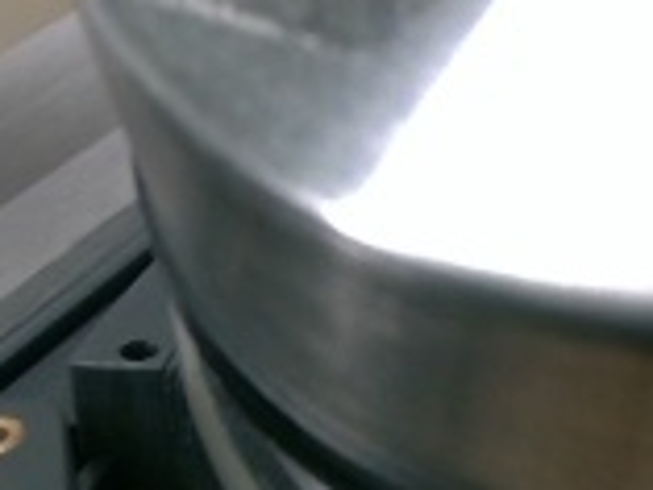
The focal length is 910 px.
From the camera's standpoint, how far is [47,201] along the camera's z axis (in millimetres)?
1827

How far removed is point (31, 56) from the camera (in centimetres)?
201.8

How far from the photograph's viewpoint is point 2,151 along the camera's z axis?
1894 mm

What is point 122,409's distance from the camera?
0.267ft

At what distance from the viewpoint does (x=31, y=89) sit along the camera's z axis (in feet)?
6.461

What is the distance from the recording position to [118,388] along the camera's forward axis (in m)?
0.081
